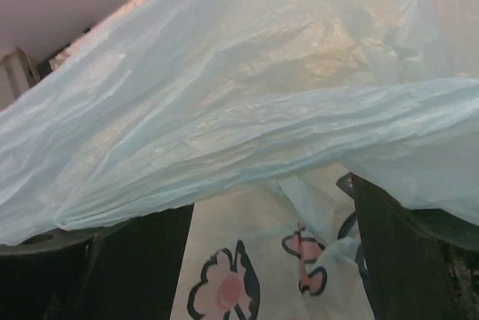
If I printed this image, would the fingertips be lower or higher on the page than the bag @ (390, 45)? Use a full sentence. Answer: In the image, the fingertips appear lower than the bag @ (390, 45).
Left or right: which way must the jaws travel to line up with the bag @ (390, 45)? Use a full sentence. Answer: Relative to the gripper, the bag @ (390, 45) is on the right.
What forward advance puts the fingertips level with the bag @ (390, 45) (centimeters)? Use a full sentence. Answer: Only counting the approach direction, the bag @ (390, 45) is forward of the fingertip plane by 6.7 centimeters.
